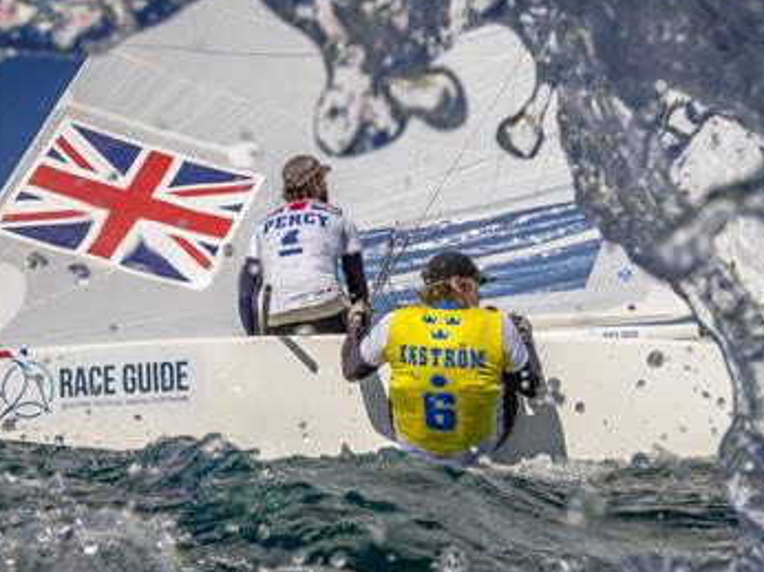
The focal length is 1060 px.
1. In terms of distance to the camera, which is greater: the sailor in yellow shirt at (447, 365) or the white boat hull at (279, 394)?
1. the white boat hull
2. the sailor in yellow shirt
1. the white boat hull
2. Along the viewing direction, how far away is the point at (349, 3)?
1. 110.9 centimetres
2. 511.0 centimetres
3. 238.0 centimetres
3. 238.0 centimetres
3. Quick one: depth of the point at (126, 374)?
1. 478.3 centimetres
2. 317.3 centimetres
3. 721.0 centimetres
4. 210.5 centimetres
1. 478.3 centimetres
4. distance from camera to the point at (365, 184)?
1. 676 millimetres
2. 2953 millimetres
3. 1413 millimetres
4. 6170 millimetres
4. 6170 millimetres
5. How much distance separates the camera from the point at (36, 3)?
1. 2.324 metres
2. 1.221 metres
1. 2.324 metres
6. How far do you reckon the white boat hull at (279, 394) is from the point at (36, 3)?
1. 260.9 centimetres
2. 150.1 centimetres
1. 260.9 centimetres
